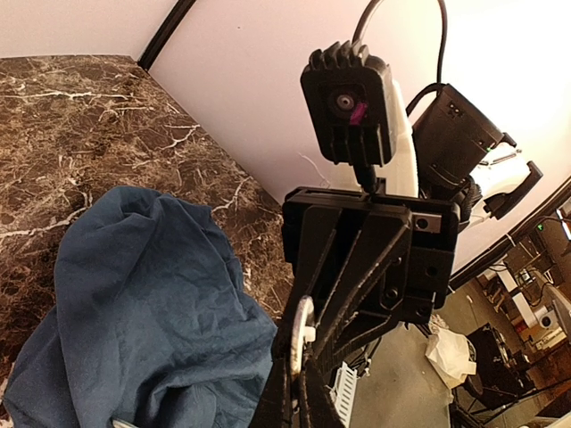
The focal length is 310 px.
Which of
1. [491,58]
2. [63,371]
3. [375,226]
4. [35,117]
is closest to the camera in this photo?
[375,226]

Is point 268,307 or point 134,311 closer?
point 134,311

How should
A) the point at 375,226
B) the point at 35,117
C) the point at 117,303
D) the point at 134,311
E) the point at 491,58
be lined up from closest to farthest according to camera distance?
the point at 375,226 < the point at 117,303 < the point at 134,311 < the point at 35,117 < the point at 491,58

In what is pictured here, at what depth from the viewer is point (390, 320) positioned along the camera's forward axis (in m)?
0.147

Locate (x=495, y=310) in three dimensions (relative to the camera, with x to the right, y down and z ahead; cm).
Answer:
(420.7, 193.6, 478.4)

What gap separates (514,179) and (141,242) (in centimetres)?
47.1

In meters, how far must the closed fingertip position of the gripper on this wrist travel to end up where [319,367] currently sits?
0.018

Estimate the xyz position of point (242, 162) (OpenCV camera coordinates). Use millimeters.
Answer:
(-96, -121, 742)

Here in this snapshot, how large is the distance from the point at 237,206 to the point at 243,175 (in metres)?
0.117

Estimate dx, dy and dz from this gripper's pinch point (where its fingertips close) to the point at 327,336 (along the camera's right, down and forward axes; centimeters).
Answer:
(1.5, -0.8, 1.3)

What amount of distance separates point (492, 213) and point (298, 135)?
44.0cm

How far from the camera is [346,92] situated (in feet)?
0.384

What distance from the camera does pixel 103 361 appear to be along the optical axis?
19.4 cm

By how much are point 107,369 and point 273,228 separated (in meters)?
0.455

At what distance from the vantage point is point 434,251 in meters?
0.151

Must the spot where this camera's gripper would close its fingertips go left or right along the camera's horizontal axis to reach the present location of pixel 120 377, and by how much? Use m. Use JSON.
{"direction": "left", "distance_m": 0.135}

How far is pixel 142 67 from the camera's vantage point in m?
0.717

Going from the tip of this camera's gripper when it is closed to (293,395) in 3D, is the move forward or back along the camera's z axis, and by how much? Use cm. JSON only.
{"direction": "back", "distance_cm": 2.0}

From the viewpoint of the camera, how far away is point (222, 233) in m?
0.490

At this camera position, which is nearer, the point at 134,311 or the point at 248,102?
the point at 134,311

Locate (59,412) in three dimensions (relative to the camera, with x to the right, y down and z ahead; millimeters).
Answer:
(-167, 151, 152)

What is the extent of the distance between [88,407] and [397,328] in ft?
2.362

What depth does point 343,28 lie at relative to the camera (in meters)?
0.565

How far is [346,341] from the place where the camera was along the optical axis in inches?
4.97

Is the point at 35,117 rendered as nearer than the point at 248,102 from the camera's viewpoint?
Yes

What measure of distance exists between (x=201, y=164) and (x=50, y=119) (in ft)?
0.992

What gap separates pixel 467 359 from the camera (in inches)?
26.24
